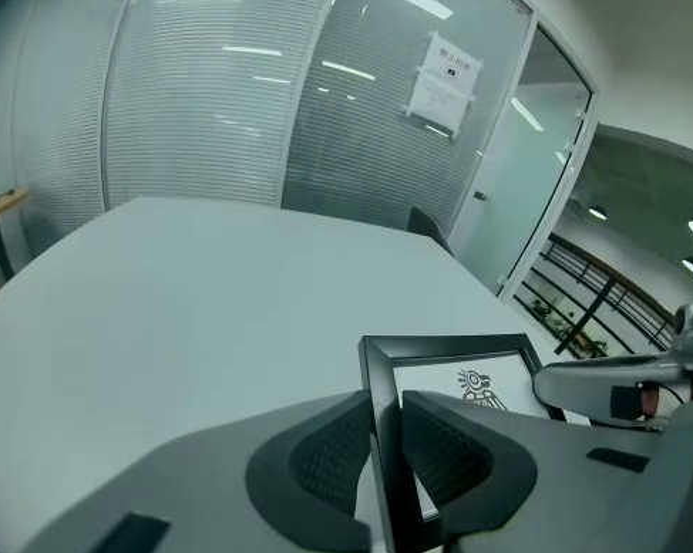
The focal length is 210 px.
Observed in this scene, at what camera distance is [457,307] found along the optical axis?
14.41 inches

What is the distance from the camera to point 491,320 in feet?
1.15

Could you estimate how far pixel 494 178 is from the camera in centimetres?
190.9

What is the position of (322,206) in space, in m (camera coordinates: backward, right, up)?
(-1.171, -0.138, 0.384)

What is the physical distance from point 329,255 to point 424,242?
0.39 m

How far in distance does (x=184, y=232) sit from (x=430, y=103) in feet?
4.07

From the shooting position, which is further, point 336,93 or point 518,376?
point 336,93

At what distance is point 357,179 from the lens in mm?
1120

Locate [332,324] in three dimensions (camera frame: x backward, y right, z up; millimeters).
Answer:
(-272, -19, -62)

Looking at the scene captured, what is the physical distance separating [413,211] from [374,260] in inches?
24.37

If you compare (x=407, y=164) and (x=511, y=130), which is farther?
(x=511, y=130)

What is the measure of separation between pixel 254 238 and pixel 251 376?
0.32 meters

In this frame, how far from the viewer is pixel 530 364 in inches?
4.78

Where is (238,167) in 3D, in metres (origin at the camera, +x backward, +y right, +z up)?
(-0.990, -0.550, 0.545)

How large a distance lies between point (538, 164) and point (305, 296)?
233.6 cm

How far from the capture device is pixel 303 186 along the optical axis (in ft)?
3.61

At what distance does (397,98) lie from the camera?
901 mm

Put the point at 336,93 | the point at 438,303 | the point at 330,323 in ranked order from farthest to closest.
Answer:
1. the point at 336,93
2. the point at 438,303
3. the point at 330,323

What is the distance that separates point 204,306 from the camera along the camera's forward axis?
0.25m

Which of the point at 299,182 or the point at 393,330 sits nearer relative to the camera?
the point at 393,330

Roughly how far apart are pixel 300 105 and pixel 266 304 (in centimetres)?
104.6

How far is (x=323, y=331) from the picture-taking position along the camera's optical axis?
0.26 metres

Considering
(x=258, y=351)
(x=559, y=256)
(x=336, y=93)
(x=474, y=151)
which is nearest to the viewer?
(x=258, y=351)
